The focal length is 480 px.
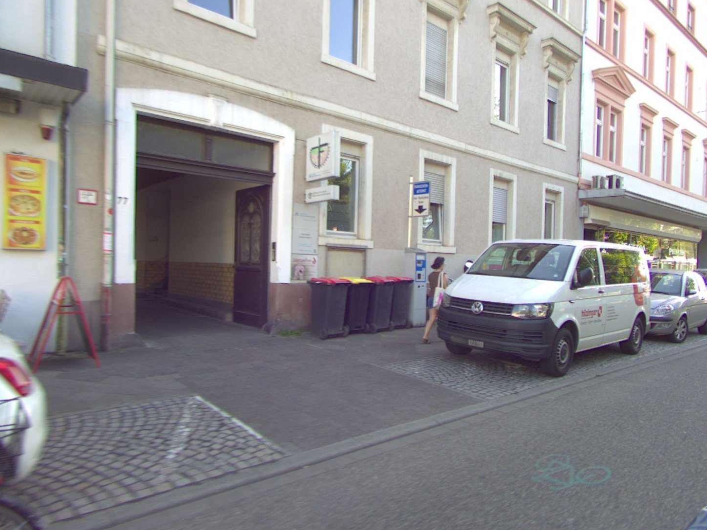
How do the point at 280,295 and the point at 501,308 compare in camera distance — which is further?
the point at 280,295

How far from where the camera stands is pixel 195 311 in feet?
37.0

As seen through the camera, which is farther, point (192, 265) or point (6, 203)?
point (192, 265)

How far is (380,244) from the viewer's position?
1060cm

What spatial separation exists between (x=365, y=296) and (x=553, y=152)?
9.66m

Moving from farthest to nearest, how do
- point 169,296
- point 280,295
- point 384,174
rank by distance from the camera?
point 169,296
point 384,174
point 280,295

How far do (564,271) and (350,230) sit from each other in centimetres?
455

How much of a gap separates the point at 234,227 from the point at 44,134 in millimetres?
4492

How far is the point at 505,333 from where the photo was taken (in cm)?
673

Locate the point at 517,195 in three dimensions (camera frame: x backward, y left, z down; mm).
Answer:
(-14236, -4709, -1934)

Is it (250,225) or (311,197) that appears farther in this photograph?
(250,225)

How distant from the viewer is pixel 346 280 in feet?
28.6

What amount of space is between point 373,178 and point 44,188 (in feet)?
20.4

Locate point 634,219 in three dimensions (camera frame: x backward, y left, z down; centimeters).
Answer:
(-1949, -1096, -170)

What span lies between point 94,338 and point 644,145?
74.7 feet

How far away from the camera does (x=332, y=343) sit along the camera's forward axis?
26.7 feet

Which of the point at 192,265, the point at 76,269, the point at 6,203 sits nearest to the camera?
the point at 6,203

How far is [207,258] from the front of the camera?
37.7 ft

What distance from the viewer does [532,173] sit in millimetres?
14792

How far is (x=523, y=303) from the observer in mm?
6766

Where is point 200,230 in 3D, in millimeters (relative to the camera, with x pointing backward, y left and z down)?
(-11873, 3818, -829)

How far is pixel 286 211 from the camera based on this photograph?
896 centimetres

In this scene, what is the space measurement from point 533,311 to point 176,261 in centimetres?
966
